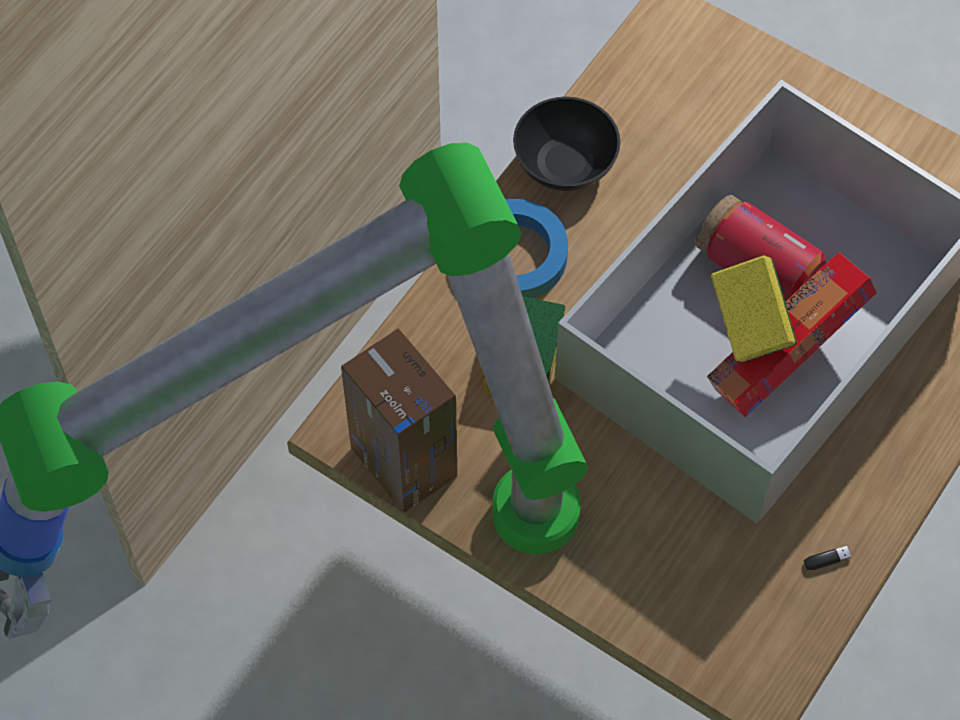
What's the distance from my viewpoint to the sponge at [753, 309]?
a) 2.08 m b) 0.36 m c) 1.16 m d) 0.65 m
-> a
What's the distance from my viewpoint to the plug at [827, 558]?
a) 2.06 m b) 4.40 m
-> a
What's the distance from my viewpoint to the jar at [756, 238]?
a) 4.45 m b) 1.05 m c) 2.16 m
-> c
